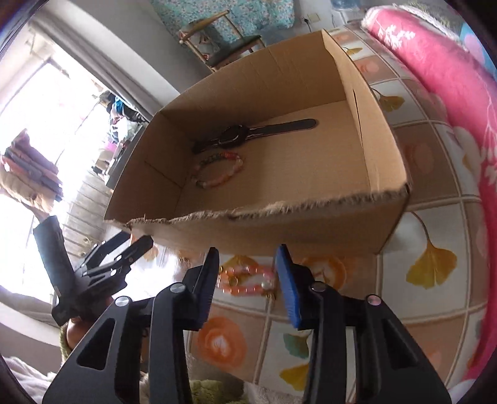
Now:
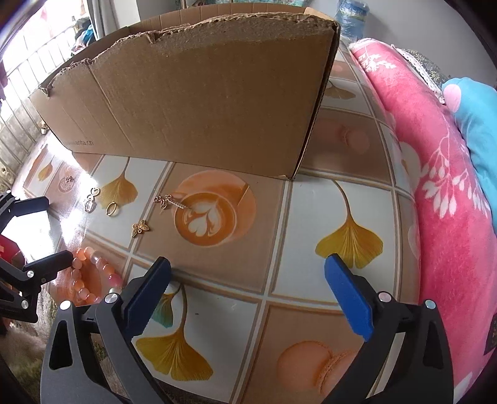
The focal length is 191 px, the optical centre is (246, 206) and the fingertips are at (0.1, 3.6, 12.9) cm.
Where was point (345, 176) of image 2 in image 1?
[421, 204]
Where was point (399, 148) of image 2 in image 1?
[457, 143]
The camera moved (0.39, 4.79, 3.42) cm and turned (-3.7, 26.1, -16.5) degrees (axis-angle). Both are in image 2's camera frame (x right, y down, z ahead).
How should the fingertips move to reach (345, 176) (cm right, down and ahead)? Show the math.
Same point in image 1: (421, 204)
Lens distortion: too large to triangulate
Depth ≈ 13.9 cm
Right of the camera ≈ 8.0 cm
Down from the camera ≈ -2.4 cm
Offset = (right, down, depth) - fingertips = (8.0, -2.4, 13.9) - (0.1, 3.6, 12.9) = (7.9, -6.0, 1.0) cm
Between the fingers? no
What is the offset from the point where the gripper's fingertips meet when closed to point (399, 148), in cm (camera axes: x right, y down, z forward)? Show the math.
Same point in image 1: (457, 143)
Lens distortion: too large to triangulate
Depth ≈ 16.2 cm
Right of the camera ≈ 17.9 cm
Down from the camera ≈ -6.8 cm
Offset = (right, down, depth) - fingertips = (17.9, -6.8, 16.2) - (0.1, 3.6, 12.9) = (17.8, -10.4, 3.3) cm
Between the fingers? no
